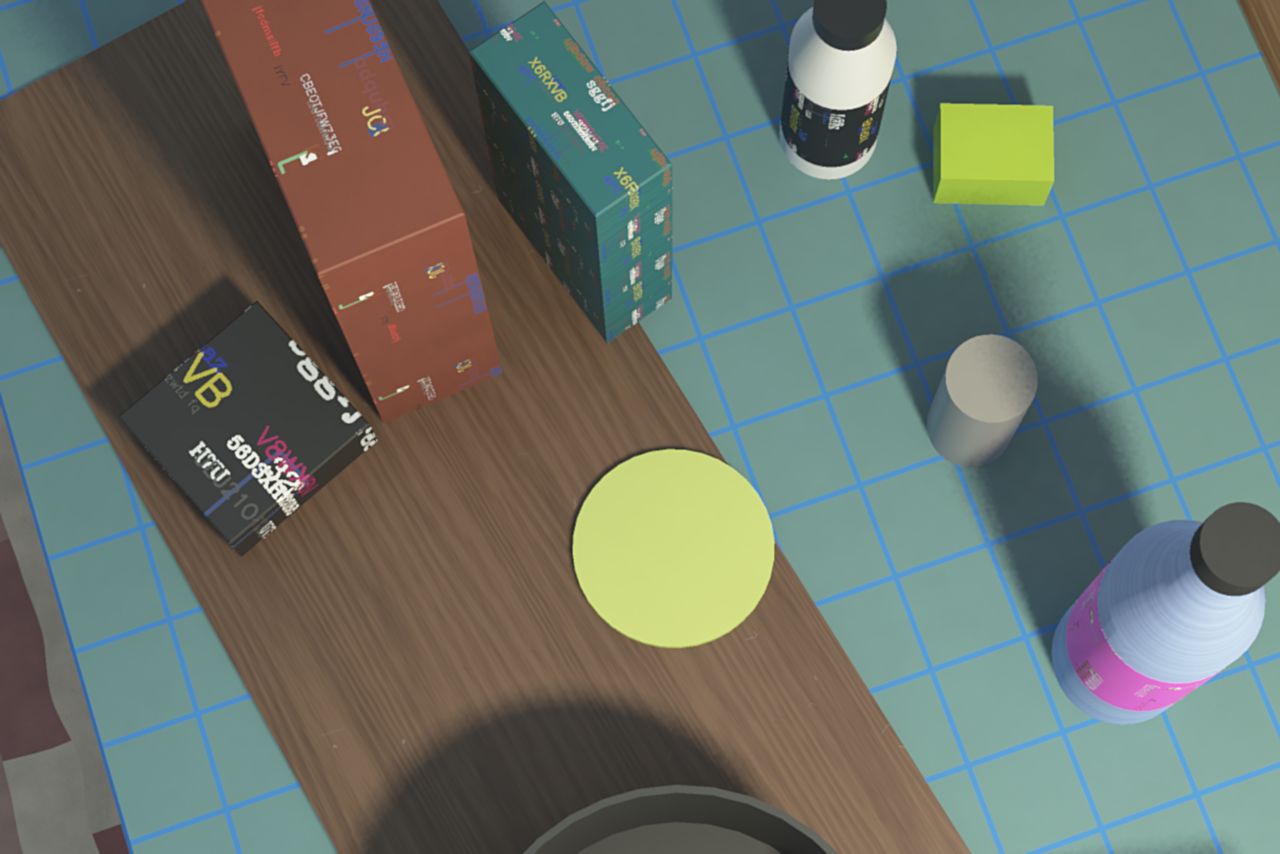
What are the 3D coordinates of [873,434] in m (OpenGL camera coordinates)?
(0.105, -0.003, -1.063)

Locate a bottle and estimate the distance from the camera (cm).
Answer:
(1167, 613), 86.9 cm

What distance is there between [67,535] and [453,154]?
0.812 ft

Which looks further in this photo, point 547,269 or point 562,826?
point 547,269

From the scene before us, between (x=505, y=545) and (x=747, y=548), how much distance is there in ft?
0.35

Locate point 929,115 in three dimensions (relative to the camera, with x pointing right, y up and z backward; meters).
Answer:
(0.135, 0.146, -1.103)

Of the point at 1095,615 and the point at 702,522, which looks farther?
the point at 702,522

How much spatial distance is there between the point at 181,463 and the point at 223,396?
0.04 metres

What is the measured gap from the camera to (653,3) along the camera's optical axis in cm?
111.9

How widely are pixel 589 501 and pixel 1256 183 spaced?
1.127ft

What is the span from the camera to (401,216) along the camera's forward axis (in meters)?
0.87

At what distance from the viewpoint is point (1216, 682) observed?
1032 mm

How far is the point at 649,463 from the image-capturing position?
3.458ft

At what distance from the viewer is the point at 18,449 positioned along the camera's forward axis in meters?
1.07

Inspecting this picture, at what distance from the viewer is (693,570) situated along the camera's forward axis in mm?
1041

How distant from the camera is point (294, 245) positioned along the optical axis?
3.567ft

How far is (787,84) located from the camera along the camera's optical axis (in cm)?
103.5

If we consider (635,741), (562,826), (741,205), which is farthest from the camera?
(741,205)
